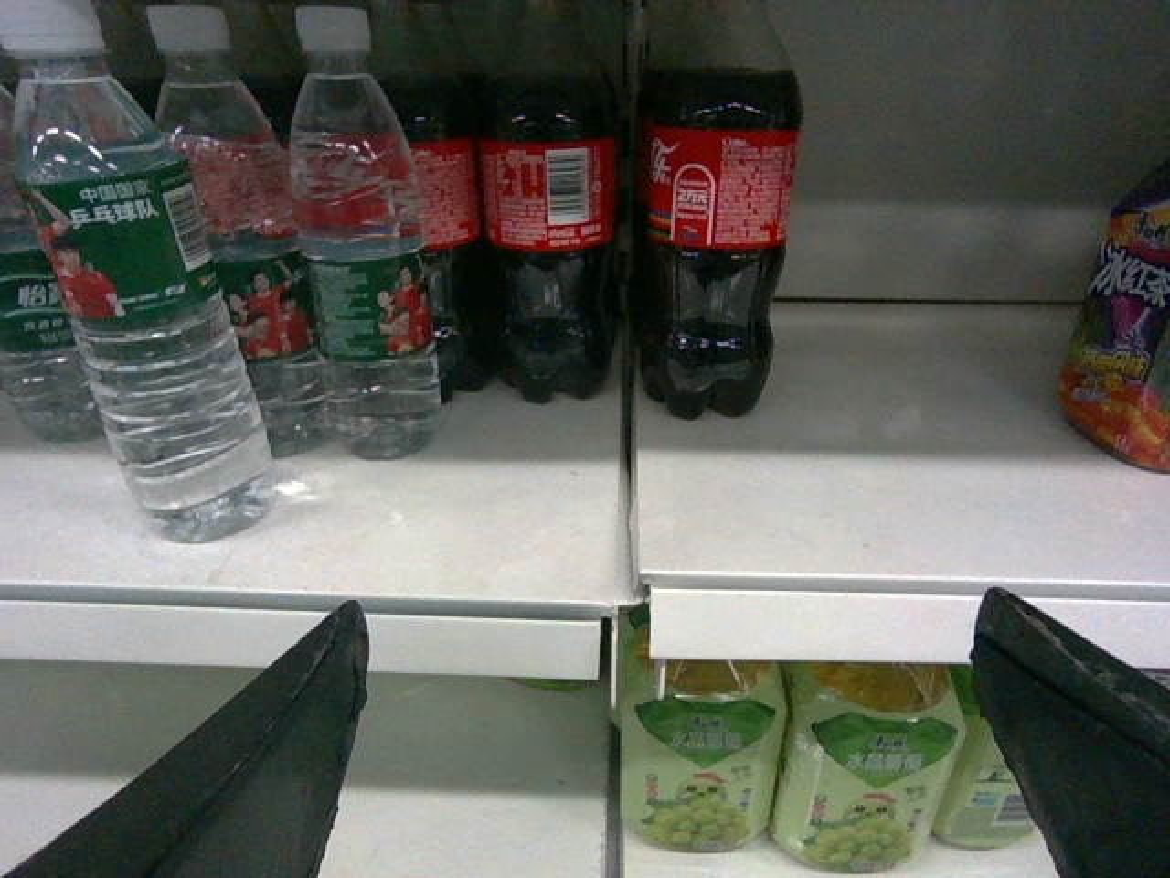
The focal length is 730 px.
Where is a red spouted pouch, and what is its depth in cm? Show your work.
Position in the image: (1116, 375)
Endpoints: (1115, 207), (1115, 454)
Size in pixels = 454 - 207 = 247 px
Actual size ≈ 13.4 cm
Distance = focal length × actual size / size in pixels = 730 × 13.4 / 247 = 39.6 cm
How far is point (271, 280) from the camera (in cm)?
36.6
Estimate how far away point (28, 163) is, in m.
0.265
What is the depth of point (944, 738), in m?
0.398
